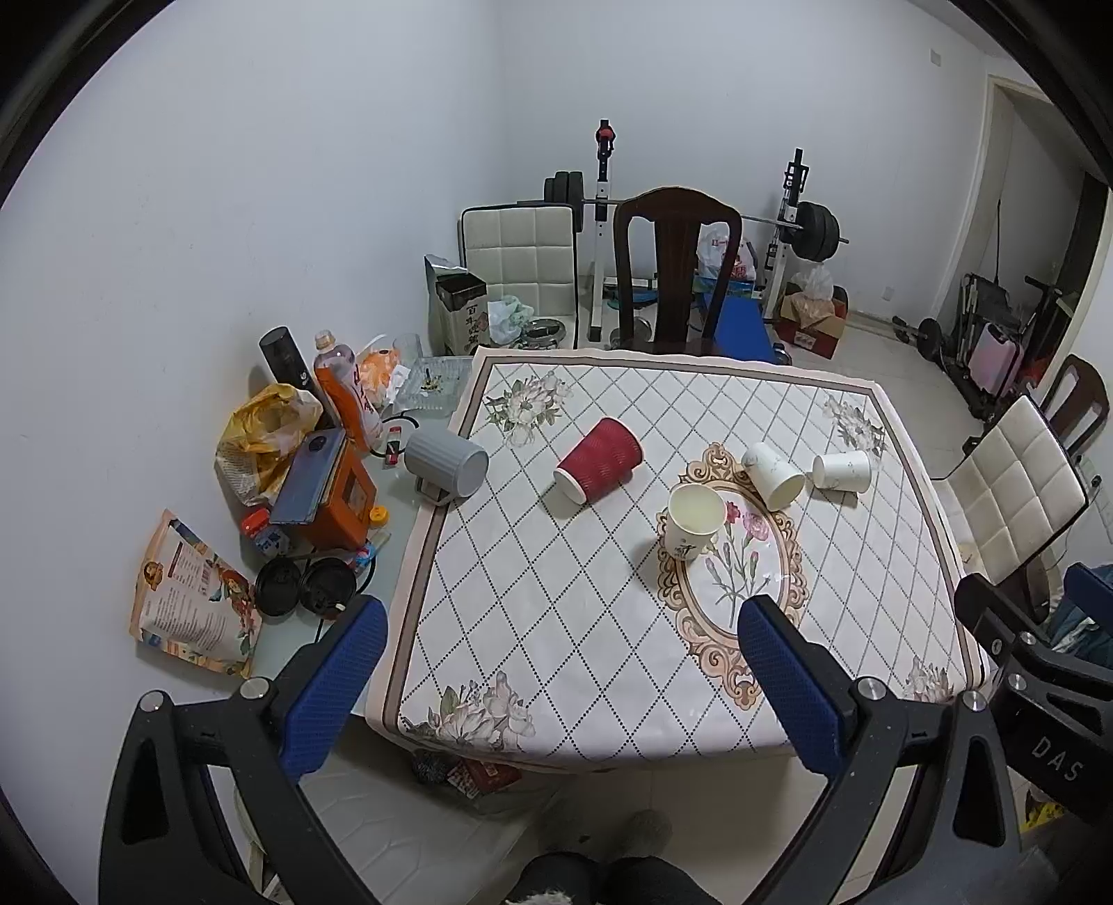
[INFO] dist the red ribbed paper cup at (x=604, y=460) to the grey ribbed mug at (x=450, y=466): 21 centimeters
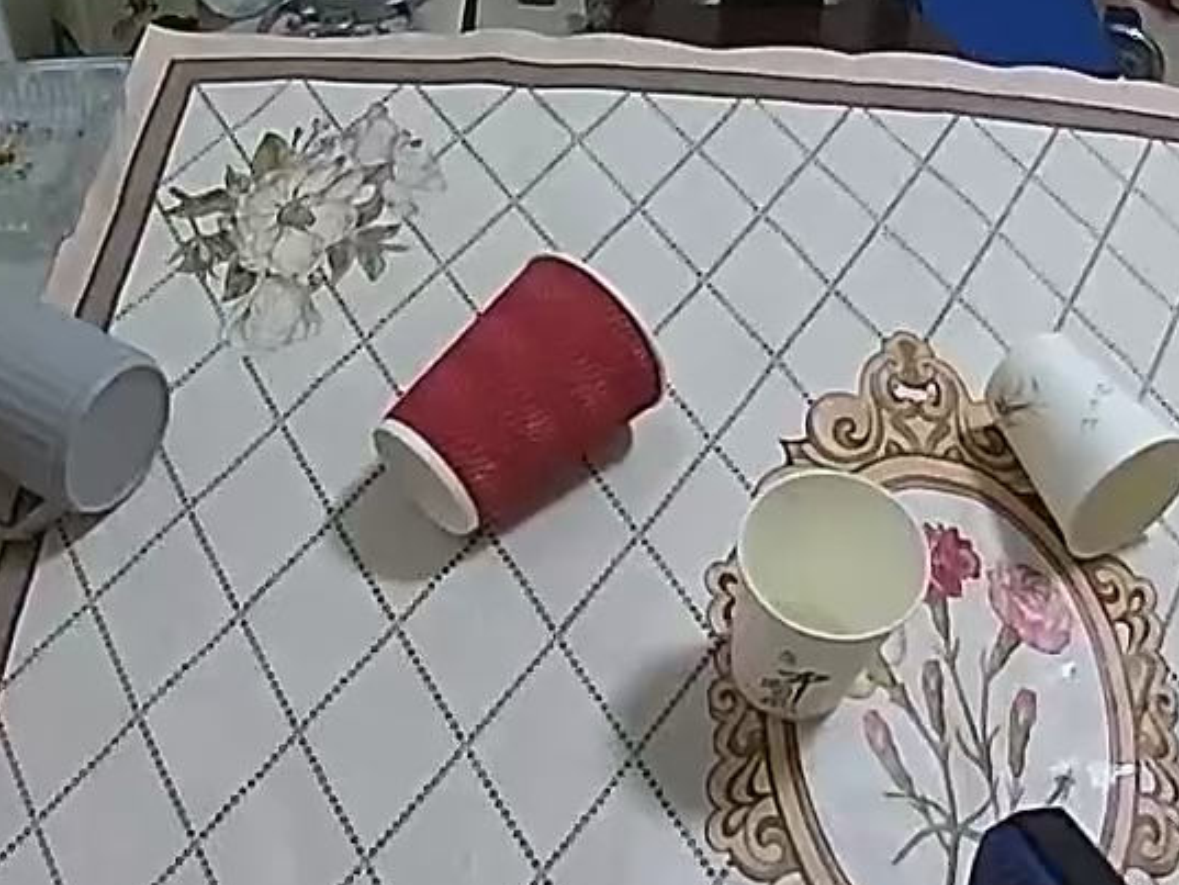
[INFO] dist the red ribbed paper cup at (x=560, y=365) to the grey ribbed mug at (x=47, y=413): 22 centimeters
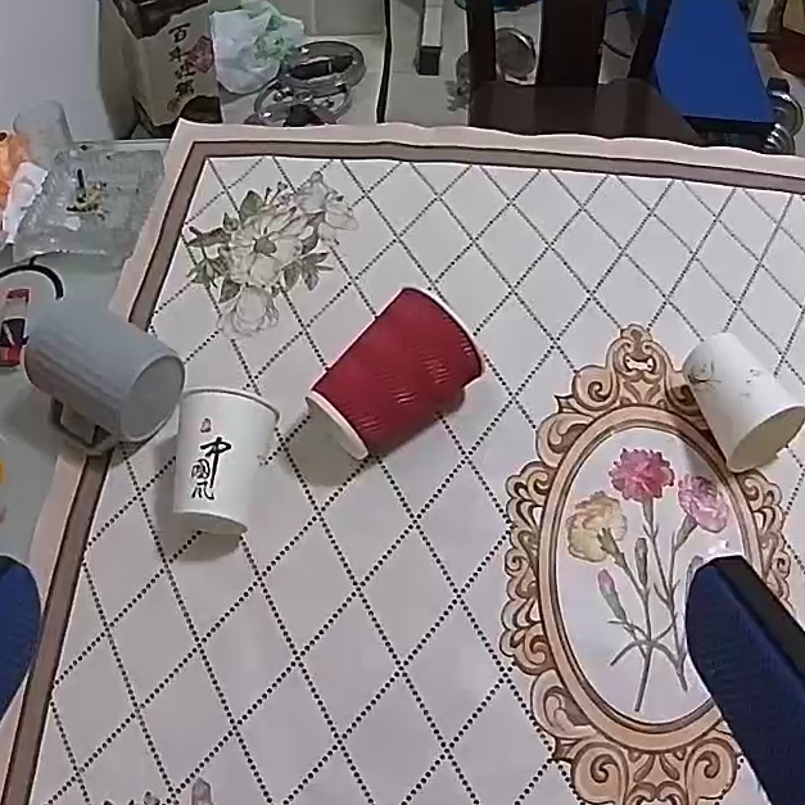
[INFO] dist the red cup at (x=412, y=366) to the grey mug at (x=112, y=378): 22 centimeters
